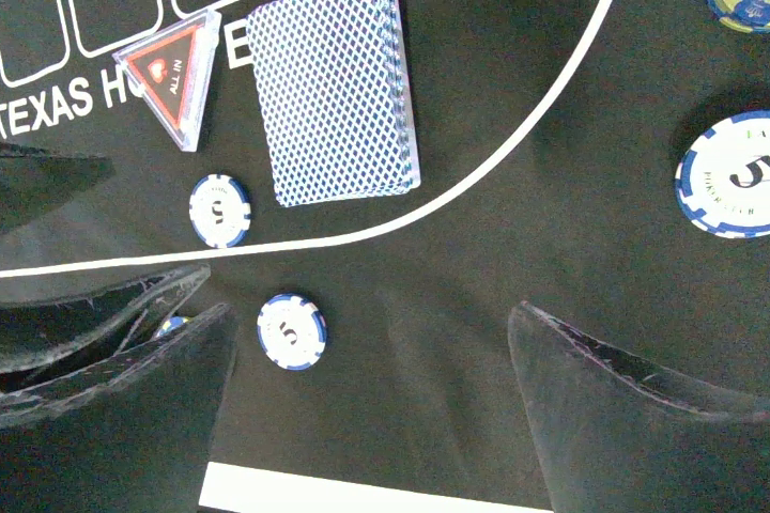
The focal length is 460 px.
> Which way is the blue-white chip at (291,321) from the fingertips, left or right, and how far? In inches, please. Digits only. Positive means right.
-1.6
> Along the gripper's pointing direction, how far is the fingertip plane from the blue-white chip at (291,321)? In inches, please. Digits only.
1.7
